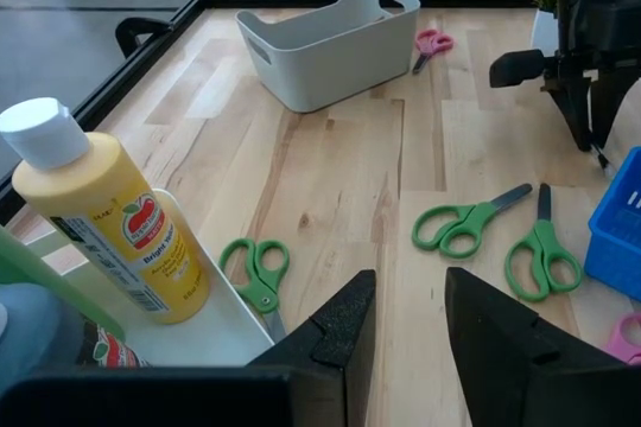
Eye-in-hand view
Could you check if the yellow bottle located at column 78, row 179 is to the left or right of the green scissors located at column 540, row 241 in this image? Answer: Left.
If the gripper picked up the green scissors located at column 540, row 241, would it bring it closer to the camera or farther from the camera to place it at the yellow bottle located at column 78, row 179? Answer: Closer.
